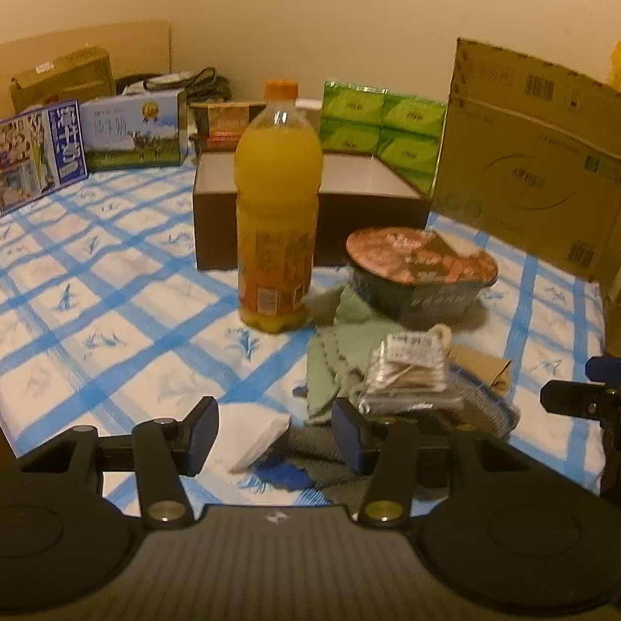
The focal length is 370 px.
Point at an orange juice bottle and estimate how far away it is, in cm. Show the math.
Location: (275, 208)
Endpoints: (236, 207), (318, 207)
Size in pixels = 318 − 236 = 82 px
Physical size ≈ 8.2 cm
Depth = focal length × physical size ÷ size in pixels = 370 × 8.2 ÷ 82 = 37.0 cm
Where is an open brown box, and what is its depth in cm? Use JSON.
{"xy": [364, 212], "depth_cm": 48.8}
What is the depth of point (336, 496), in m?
0.270
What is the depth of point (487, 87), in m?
0.521
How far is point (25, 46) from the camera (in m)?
0.955
